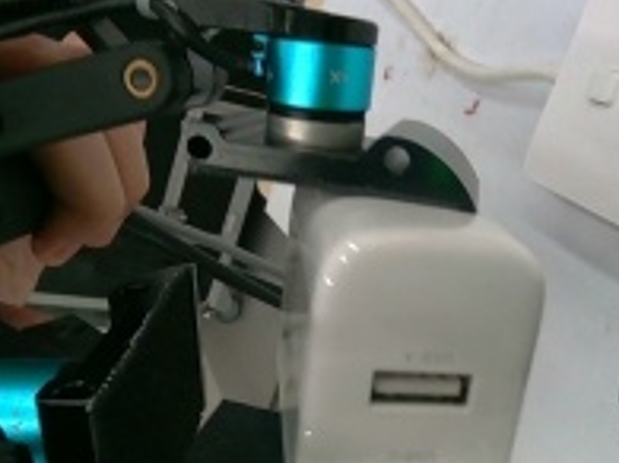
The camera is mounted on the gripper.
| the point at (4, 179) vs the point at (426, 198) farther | the point at (4, 179) |
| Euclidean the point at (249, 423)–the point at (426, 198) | 47 millimeters |
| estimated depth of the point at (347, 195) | 79 millimeters |
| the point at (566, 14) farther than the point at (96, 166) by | 150 millimeters |
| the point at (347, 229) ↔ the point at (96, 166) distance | 112 millimeters |
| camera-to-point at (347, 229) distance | 66 millimeters |
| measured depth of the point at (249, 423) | 102 millimeters |
